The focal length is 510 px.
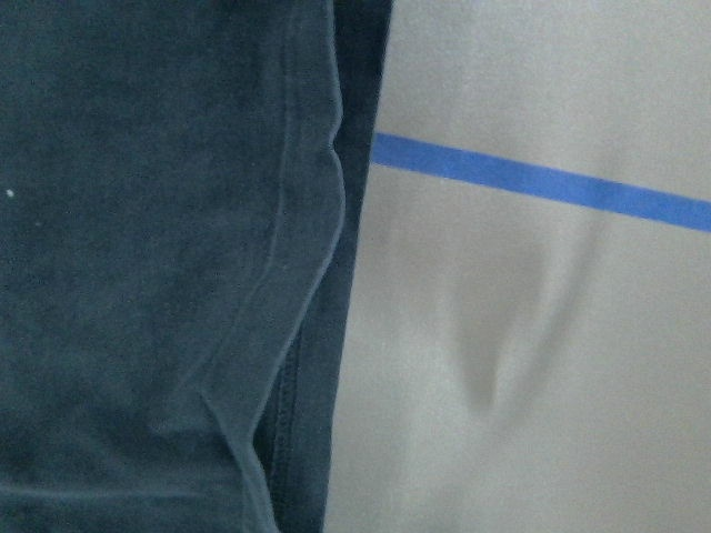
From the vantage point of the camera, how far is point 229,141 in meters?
0.156

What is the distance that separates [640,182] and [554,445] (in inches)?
3.92

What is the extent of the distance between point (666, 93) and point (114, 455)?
0.711ft

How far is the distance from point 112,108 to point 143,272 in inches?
1.97

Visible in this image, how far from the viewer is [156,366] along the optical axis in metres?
0.165

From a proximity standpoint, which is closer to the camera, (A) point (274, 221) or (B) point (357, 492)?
(A) point (274, 221)

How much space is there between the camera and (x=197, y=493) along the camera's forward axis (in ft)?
0.570

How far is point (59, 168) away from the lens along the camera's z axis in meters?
0.155

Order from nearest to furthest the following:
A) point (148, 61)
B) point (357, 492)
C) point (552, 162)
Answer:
point (148, 61) → point (552, 162) → point (357, 492)

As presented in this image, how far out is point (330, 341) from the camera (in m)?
0.174

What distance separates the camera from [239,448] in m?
0.169

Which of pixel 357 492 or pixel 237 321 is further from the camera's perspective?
pixel 357 492

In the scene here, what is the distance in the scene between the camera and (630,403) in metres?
0.190

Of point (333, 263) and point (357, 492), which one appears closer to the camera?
point (333, 263)

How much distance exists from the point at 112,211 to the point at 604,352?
0.174 metres

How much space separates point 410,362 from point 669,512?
0.407ft

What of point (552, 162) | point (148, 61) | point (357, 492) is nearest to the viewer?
point (148, 61)

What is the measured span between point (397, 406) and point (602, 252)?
9.0 cm

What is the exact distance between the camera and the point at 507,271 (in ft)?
0.578

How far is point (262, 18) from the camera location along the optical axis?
148 millimetres

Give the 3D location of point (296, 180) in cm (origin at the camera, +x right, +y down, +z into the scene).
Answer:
(-1.9, -2.6, 15.8)

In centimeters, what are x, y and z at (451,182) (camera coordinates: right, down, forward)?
(3.1, -2.7, 16.8)

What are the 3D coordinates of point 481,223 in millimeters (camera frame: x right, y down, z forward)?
(42, -14, 172)
